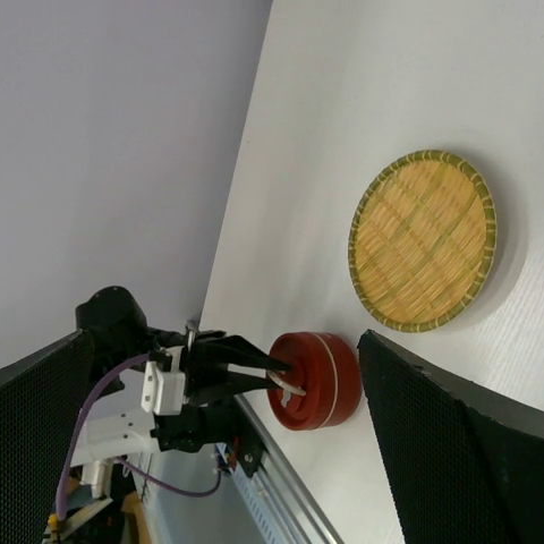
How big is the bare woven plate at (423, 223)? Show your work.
True span ≈ 17.5 cm
Edge pixels: (422, 151), (422, 331)
Span in pixels = 331 - 151 = 180 px
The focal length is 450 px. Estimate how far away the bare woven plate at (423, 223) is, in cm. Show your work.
Distance from the camera = focal length · true span / span in pixels = 450 · 17.5 / 180 = 43.8 cm
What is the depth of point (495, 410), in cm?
8.3
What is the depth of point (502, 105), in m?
0.380
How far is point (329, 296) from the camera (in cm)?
57.7
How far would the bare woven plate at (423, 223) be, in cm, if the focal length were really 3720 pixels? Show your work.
Distance from the camera = focal length · true span / span in pixels = 3720 · 17.5 / 180 = 361.7 cm
